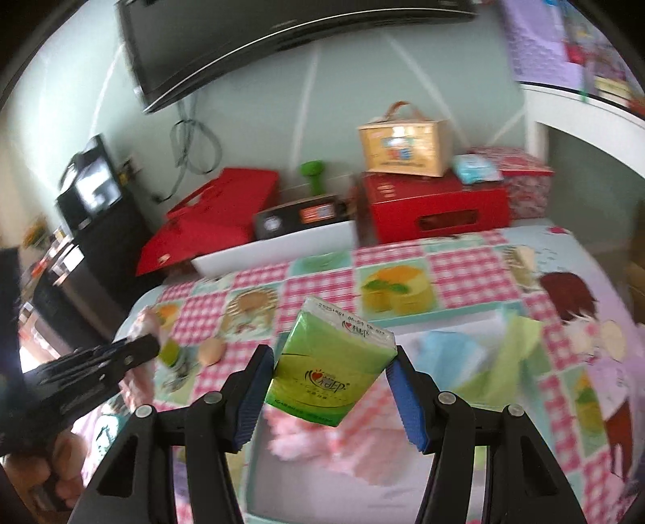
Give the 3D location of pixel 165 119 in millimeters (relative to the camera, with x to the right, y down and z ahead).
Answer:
(-554, -565, 569)

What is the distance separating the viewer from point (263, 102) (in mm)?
562

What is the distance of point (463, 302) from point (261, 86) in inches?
28.95

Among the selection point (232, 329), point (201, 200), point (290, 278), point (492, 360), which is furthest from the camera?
point (201, 200)

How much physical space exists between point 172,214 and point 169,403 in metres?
0.486

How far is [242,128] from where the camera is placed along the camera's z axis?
61.7 centimetres

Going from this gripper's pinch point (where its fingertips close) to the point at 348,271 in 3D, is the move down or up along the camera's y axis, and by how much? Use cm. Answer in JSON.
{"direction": "up", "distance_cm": 5.8}

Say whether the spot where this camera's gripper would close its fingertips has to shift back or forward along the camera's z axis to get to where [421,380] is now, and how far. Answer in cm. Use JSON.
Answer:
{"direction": "back", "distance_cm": 4.2}

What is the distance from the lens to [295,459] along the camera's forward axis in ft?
0.701

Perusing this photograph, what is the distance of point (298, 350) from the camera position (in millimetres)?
106

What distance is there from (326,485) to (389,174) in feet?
2.169

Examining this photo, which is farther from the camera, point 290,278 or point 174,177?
point 174,177

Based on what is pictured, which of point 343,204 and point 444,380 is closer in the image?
point 444,380

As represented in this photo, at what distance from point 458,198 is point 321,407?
508 millimetres

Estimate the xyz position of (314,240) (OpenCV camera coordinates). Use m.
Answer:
(-0.026, -0.089, 0.501)

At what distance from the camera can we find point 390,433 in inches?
7.68

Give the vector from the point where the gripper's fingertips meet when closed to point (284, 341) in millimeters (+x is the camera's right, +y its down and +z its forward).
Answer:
(-56, 37, 182)

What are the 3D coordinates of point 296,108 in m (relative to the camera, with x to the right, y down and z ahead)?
(-0.086, -0.502, 0.573)

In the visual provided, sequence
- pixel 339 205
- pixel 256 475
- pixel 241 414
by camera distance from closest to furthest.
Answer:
pixel 241 414 → pixel 256 475 → pixel 339 205

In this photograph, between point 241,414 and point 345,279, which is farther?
point 345,279

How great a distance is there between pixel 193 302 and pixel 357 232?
379 millimetres

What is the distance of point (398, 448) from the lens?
19.2 centimetres

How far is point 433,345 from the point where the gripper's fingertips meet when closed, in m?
0.170

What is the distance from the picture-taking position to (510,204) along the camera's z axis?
490mm

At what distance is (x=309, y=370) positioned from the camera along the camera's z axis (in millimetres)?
108

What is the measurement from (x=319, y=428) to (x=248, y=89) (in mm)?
806

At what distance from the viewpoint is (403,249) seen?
1.366 ft
